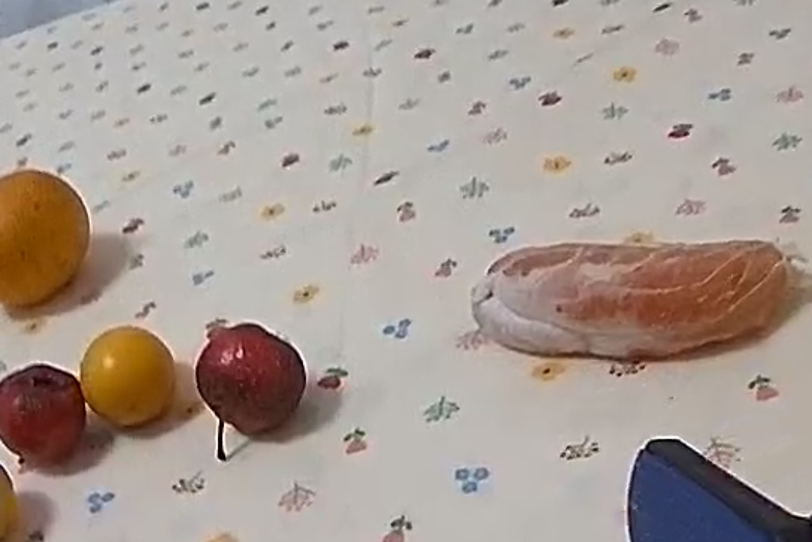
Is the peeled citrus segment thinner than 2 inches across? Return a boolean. True
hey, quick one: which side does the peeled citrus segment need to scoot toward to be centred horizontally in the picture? left
